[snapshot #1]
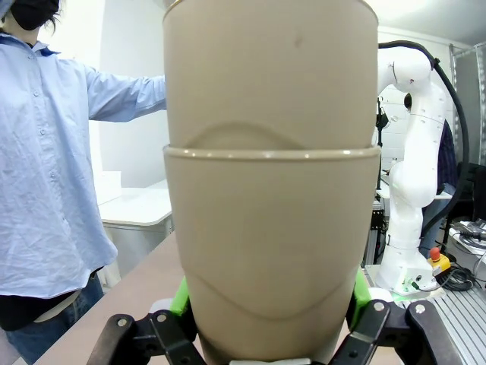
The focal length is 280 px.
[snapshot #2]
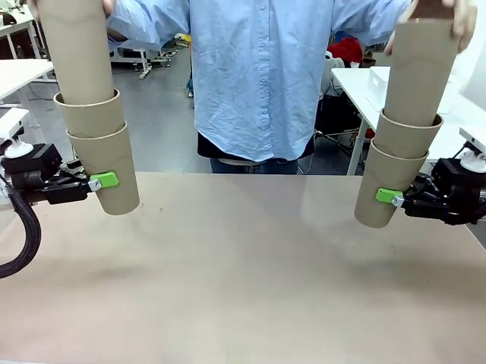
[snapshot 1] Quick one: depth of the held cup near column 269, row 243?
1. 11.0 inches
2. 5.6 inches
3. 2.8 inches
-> 3.
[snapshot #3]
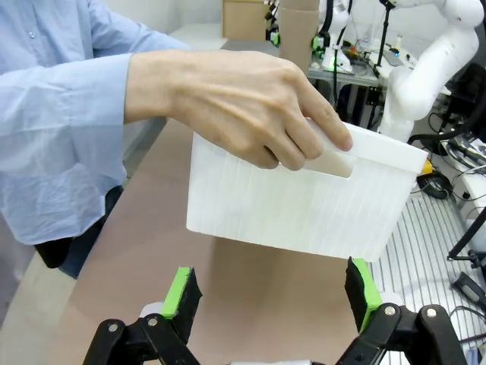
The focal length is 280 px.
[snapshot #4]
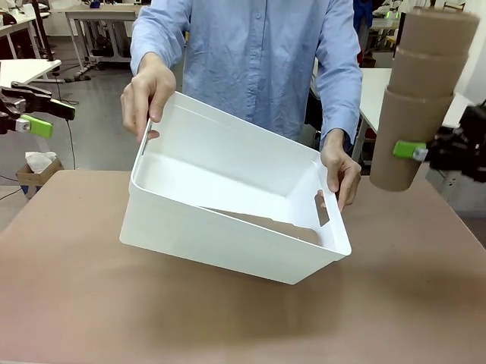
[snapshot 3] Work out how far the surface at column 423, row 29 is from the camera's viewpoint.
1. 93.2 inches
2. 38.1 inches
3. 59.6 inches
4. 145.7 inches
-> 1.
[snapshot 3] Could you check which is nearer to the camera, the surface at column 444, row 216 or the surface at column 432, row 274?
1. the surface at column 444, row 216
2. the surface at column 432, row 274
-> 2.
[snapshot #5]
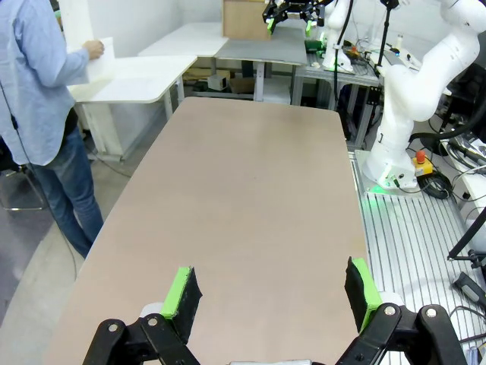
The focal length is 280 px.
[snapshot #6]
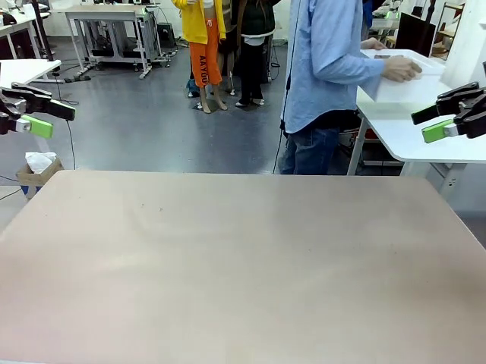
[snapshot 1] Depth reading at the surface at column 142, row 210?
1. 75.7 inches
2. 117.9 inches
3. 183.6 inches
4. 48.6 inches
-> 4.
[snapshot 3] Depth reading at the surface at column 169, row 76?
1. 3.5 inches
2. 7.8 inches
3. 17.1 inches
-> 2.
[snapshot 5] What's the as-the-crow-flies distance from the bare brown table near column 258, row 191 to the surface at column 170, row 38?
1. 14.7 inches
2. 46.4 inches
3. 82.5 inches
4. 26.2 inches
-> 3.
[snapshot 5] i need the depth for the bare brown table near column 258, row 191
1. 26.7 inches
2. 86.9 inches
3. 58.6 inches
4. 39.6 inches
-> 1.
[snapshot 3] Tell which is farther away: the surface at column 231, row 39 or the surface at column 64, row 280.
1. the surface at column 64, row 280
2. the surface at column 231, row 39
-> 2.
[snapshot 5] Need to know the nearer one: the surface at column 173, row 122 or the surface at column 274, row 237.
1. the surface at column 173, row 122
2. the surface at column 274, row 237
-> 2.
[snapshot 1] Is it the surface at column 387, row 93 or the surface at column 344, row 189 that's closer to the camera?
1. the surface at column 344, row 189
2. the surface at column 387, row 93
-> 1.
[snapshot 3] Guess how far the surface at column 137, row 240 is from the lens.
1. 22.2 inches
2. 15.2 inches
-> 1.
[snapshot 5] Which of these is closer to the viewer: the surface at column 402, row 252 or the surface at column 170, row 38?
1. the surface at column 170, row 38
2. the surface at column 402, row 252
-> 2.
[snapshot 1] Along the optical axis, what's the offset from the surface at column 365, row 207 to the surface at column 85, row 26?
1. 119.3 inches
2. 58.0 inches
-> 2.
